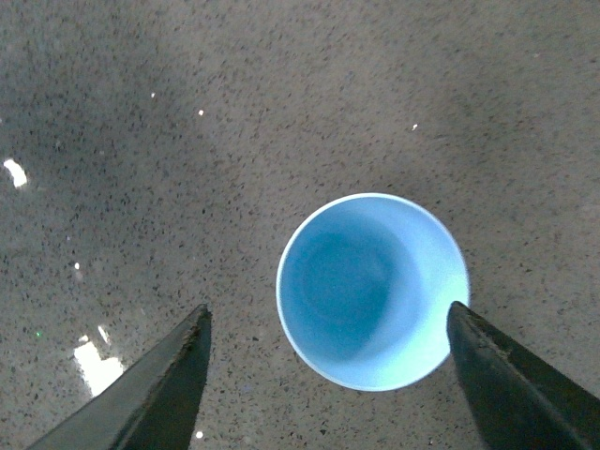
Q: At what distance from the camera does point (86, 133) appear? Use centimeters.
A: 23.3cm
Q: How far away from the viewer does point (281, 167) sit? Use centimeters.
A: 24.4cm
Q: Camera distance of point (78, 333)? Use centimeters.
A: 22.0cm
Q: how about point (264, 138), is it farther than 10cm from the camera
Write 1 for yes and 0 for no.
A: 1
Q: Quick one: depth of point (326, 172)? Use centimeters.
A: 24.7cm
